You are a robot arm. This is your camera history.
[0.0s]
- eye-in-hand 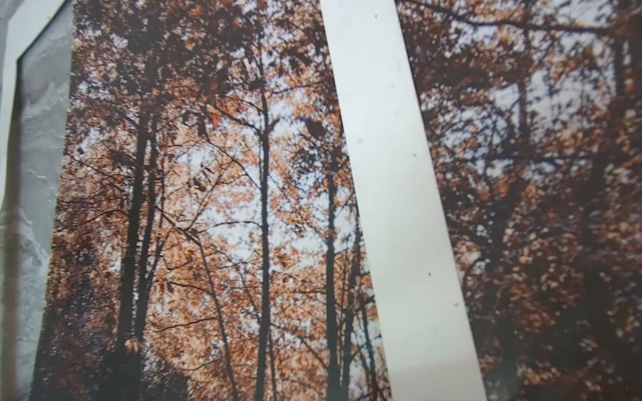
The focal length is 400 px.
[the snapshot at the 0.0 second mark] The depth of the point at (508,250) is 10 centimetres.
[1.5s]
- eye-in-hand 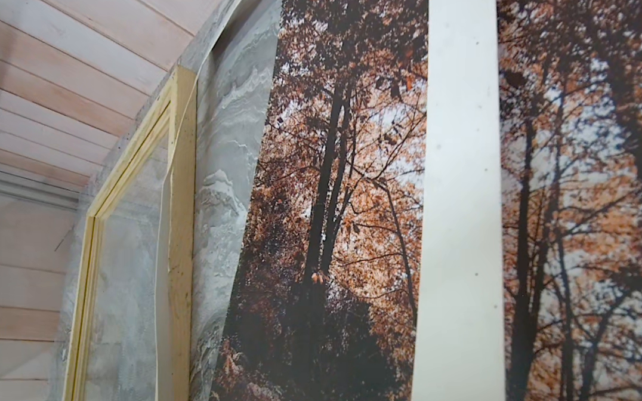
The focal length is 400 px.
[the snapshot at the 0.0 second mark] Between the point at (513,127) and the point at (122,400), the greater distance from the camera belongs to the point at (122,400).
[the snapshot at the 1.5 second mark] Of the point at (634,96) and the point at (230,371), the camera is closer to the point at (634,96).
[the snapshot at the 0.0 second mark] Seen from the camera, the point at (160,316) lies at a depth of 17 centimetres.
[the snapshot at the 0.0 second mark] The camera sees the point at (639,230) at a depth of 8 centimetres.
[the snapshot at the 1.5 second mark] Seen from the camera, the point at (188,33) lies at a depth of 49 centimetres.
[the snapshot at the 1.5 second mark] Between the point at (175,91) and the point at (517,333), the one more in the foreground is the point at (517,333).
